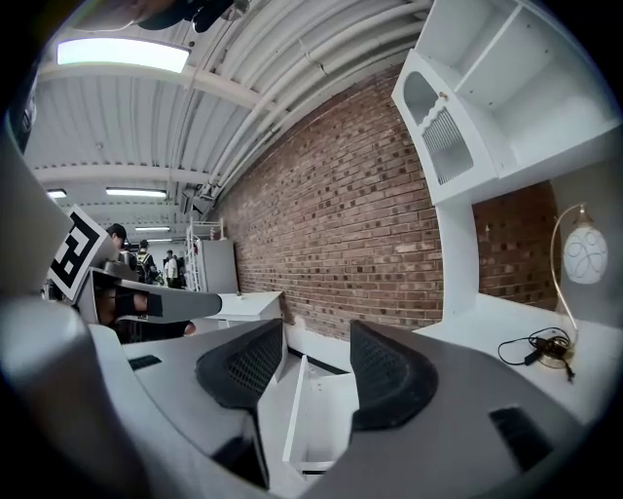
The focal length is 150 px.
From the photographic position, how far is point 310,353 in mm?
1322

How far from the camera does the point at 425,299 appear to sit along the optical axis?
720 mm

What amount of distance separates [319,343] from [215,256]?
1895mm

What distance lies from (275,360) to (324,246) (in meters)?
1.096

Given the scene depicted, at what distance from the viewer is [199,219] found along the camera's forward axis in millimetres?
2948

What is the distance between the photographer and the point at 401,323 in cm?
80.9

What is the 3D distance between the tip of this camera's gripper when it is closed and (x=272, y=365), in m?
0.042

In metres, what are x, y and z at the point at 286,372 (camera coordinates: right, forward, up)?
(-0.258, 1.159, -1.193)

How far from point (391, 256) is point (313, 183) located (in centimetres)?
85.5

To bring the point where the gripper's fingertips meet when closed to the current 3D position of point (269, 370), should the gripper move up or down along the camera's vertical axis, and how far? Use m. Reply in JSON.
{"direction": "down", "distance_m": 0.027}

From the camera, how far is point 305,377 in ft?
1.309

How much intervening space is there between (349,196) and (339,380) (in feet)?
3.471

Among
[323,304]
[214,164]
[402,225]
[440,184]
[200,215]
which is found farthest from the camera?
[200,215]

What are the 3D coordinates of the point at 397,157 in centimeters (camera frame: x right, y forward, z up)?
(53.1, 77.2, 57.6)

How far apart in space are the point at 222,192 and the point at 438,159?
133.86 inches

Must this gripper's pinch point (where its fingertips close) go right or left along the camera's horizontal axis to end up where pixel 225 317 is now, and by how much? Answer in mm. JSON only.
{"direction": "left", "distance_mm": 698}

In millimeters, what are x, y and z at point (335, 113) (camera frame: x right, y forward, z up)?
(190, 1017, 1180)

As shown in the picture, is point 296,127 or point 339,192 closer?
point 339,192

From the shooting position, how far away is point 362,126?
88.5 cm

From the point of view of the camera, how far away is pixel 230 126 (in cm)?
149.3

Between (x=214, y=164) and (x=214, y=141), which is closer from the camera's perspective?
(x=214, y=141)

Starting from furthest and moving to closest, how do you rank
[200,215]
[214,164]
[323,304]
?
[200,215], [214,164], [323,304]

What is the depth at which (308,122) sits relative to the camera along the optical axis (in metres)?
1.214

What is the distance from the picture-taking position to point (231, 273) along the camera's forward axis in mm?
2172

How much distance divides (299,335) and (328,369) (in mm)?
447

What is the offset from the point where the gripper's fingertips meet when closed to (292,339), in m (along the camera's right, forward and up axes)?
(-0.227, 1.372, -0.959)
